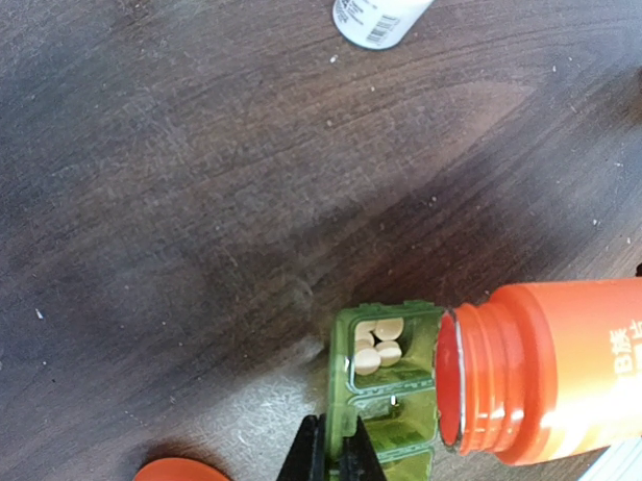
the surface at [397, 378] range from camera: 11.3 centimetres.
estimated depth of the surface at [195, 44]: 12.0 centimetres.
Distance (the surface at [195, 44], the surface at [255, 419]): 15.3 centimetres.
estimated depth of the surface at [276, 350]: 12.9 centimetres.
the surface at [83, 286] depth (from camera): 11.5 centimetres.
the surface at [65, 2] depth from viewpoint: 10.7 centimetres.
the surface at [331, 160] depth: 13.1 centimetres.
